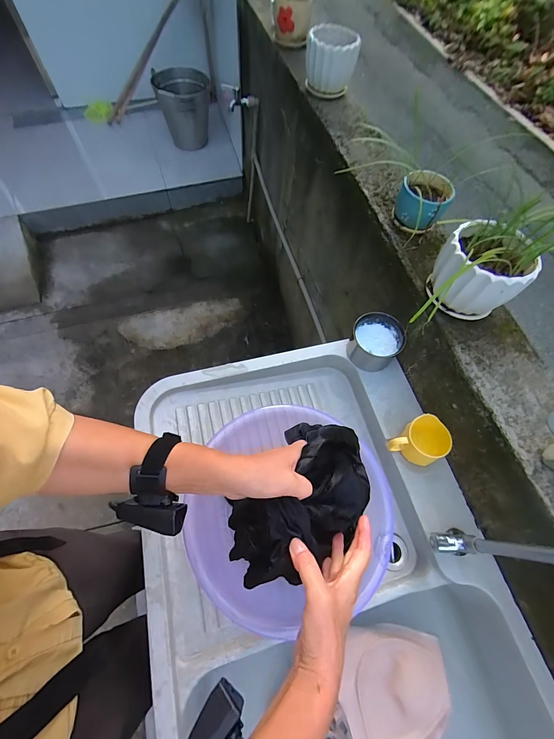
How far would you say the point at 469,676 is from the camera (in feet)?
1.93

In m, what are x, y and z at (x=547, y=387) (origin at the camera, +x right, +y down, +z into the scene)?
(0.448, 0.030, 0.508)

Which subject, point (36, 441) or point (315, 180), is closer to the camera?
point (36, 441)

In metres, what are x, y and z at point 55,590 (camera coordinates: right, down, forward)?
(-0.274, 0.273, 0.381)

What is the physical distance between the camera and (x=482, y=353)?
20.79 inches

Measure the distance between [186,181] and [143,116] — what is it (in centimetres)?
45.0

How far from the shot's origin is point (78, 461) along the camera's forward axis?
29.8cm

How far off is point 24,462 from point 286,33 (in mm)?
1370

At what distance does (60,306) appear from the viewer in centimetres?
159.9

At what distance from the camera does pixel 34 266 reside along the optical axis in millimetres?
1678

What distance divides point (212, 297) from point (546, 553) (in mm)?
1653

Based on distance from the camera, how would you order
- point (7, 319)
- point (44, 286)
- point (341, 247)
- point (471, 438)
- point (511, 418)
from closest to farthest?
point (511, 418) → point (471, 438) → point (341, 247) → point (7, 319) → point (44, 286)

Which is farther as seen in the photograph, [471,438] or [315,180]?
[315,180]

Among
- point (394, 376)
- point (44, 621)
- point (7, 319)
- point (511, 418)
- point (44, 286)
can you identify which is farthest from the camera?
point (44, 286)

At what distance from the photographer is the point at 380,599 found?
1.745 feet

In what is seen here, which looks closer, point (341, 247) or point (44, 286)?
point (341, 247)

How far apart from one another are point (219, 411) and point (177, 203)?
161.3cm

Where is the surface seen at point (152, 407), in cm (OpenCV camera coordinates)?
(-25.1, 7.6, 62.2)

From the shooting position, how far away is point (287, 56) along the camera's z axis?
983 millimetres

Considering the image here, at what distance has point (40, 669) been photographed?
0.32m

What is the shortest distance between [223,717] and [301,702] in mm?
69

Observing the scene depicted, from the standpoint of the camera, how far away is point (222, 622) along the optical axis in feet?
1.63

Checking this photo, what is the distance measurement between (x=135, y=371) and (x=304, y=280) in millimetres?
931
